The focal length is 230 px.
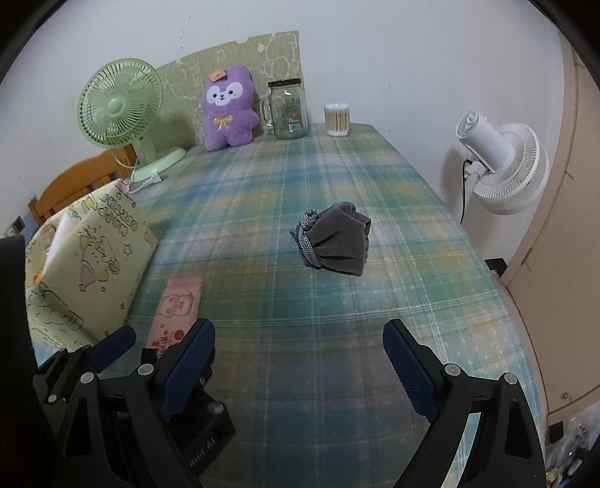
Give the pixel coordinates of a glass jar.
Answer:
(289, 111)

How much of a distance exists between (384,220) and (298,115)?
349mm

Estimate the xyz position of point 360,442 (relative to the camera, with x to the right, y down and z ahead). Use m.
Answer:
(0.036, 0.105, 0.098)

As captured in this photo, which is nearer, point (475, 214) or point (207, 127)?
point (207, 127)

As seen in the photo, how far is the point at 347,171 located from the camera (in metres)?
0.319

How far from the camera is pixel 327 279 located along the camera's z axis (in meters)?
0.186

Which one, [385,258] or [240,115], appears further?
[240,115]

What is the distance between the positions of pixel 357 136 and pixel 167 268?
17.75 inches

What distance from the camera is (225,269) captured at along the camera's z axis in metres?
0.207

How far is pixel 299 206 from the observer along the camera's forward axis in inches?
10.40

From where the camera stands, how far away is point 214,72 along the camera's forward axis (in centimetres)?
41.5

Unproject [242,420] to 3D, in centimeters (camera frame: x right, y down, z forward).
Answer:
(-3.4, 10.0, 11.5)

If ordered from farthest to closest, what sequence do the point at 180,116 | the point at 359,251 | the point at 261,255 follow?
the point at 180,116 → the point at 261,255 → the point at 359,251

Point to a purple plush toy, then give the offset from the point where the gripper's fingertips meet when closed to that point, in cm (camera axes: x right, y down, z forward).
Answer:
[229, 109], offset (-15.6, -37.4, 29.8)

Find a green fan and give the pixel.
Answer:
[120, 109]

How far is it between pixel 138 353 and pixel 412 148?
2.479 ft

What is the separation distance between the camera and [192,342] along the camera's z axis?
0.285 feet

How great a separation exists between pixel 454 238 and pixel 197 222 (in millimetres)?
300

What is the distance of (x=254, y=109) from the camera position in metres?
0.473

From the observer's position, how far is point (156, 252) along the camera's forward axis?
9.47 inches
